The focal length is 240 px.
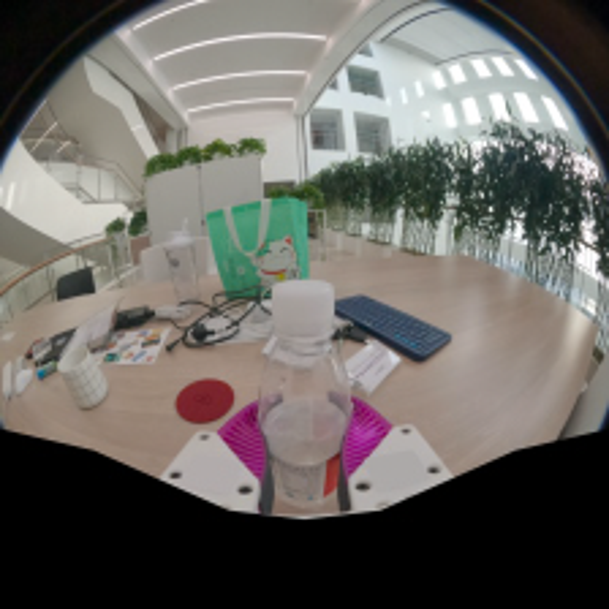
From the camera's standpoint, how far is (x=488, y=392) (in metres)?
0.246

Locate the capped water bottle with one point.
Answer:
[303, 381]

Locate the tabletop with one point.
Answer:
(477, 368)

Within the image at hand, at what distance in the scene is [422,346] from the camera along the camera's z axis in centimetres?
36.4

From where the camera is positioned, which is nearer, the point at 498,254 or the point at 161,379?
the point at 161,379

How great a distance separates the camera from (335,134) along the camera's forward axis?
537.0 centimetres

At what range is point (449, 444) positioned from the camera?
0.626 feet

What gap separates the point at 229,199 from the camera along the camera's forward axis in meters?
2.546

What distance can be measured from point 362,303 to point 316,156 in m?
6.538

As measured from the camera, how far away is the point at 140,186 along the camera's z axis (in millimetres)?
4510

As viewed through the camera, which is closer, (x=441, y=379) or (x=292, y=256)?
(x=441, y=379)

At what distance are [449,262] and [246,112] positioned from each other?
7289 mm

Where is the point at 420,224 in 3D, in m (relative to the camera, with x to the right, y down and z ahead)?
(1.410, -0.976, 2.584)

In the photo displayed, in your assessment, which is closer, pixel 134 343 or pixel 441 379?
pixel 441 379

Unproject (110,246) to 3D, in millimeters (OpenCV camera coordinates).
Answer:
(-2839, -828, 2454)

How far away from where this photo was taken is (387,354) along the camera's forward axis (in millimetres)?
351

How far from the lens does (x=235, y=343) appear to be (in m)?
0.430

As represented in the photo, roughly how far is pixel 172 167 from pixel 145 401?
3.012 m

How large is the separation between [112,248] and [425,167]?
167.30 inches
